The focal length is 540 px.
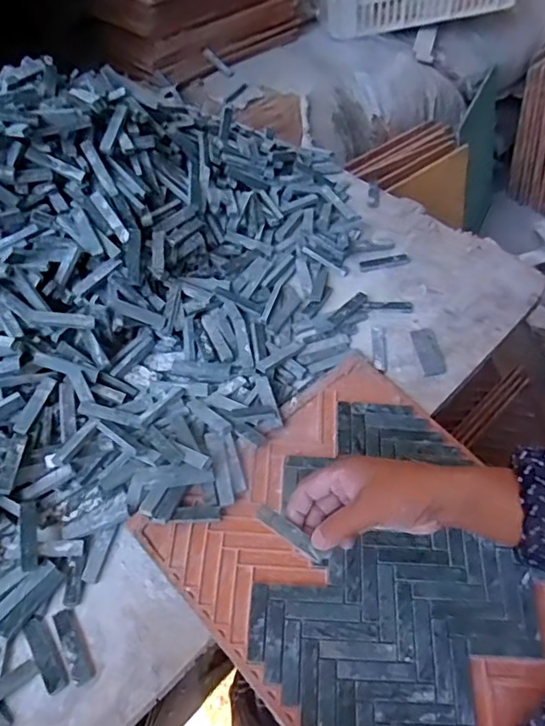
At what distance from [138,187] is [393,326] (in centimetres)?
32.7

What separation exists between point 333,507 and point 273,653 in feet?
0.421

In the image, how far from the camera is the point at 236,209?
2.294 feet

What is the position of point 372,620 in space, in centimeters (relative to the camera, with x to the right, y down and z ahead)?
(8.4, 21.7, 43.4)

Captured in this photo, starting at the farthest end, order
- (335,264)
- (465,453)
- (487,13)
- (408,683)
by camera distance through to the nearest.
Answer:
1. (487,13)
2. (335,264)
3. (465,453)
4. (408,683)

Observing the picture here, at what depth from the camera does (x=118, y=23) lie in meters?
1.019

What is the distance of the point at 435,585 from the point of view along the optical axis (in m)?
0.450

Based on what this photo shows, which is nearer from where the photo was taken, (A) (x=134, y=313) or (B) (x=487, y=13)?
(A) (x=134, y=313)

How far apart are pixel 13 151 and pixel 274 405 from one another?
14.66 inches

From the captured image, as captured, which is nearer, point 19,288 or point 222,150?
point 19,288

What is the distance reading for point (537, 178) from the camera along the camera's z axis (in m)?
1.397

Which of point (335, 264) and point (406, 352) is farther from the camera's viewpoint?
point (335, 264)

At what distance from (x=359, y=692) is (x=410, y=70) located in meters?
1.134

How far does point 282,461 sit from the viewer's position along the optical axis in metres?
0.522

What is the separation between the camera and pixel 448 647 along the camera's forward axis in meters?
0.421

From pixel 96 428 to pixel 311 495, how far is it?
234 mm

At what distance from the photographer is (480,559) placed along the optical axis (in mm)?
463

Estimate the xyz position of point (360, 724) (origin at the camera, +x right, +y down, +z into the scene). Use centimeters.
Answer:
(6.7, 27.9, 39.1)

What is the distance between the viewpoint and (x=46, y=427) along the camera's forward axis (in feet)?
1.762

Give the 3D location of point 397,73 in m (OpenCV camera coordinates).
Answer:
(0.249, -0.568, 1.127)

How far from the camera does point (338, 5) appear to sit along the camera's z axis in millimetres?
1114

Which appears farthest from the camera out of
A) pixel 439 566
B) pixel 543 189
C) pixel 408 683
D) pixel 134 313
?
pixel 543 189

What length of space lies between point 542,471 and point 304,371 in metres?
0.283
